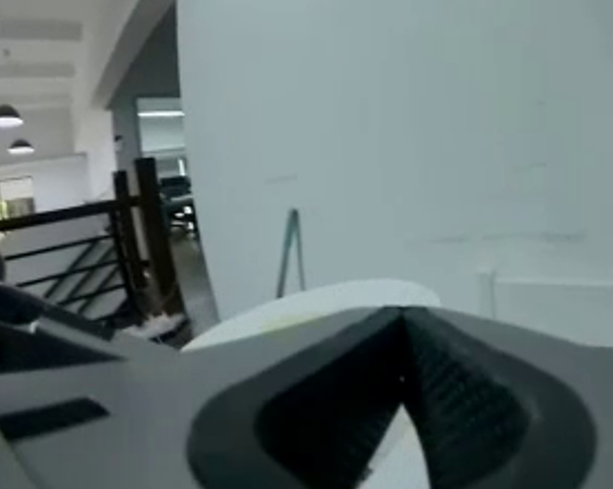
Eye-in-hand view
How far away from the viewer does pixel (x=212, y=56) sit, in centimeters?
104.1 centimeters
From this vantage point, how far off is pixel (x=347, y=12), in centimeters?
55.9 centimeters
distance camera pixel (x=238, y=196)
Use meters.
1.093 meters
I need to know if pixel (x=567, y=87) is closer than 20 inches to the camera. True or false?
true
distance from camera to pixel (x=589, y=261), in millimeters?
371 millimeters
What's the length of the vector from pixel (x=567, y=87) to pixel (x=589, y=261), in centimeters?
25.1 centimeters
